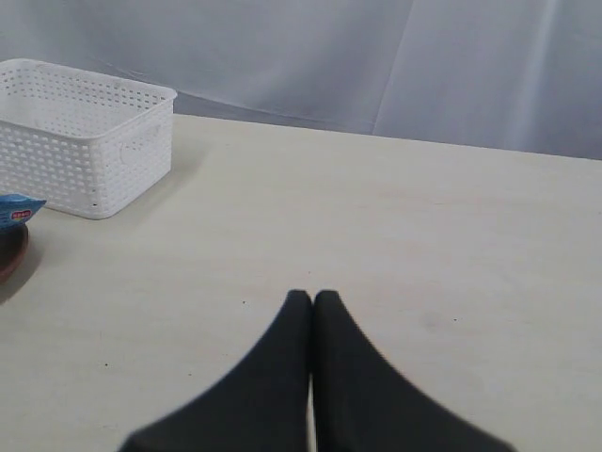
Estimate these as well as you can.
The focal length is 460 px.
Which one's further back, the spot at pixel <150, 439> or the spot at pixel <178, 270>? The spot at pixel <178, 270>
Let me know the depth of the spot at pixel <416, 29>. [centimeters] About 83.2 centimeters
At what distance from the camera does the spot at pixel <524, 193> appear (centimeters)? About 57.1 centimeters
